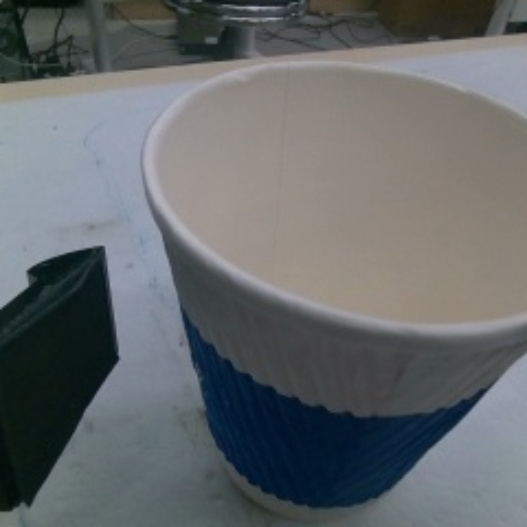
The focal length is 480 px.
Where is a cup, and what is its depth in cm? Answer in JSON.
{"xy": [385, 220], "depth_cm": 11.1}
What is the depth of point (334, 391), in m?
0.072
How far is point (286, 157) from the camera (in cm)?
10.4
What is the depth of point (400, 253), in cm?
11.2
